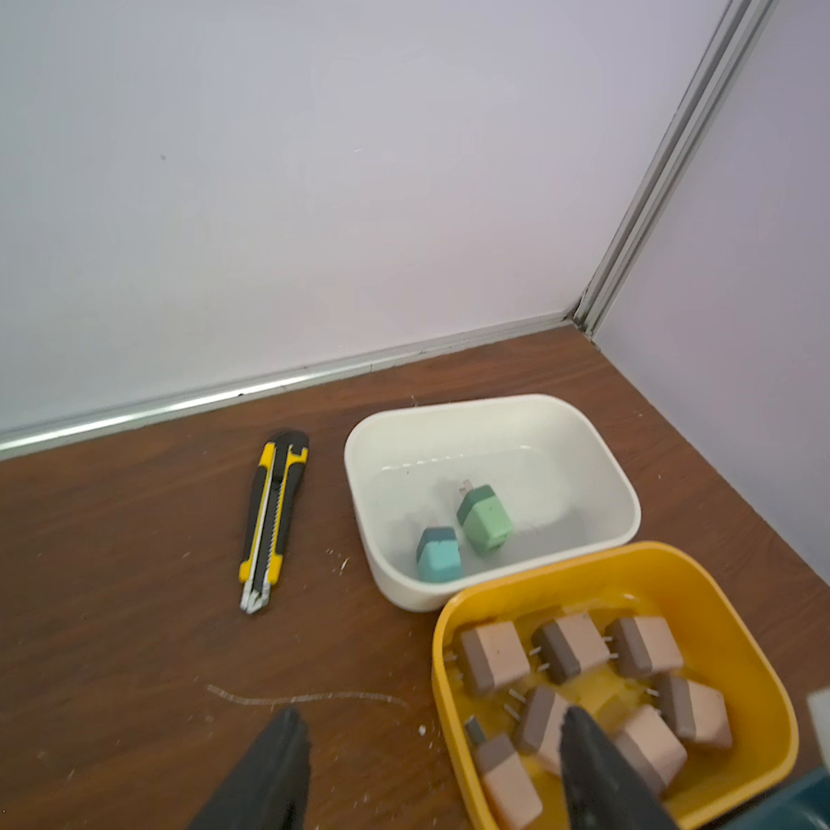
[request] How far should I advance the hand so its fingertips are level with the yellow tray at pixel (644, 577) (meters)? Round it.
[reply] 0.25 m
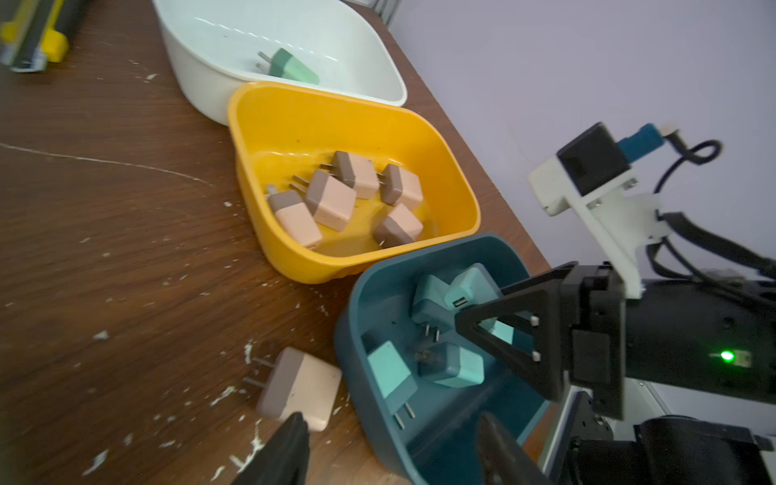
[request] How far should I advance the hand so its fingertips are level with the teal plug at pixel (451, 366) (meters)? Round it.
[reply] 0.11 m
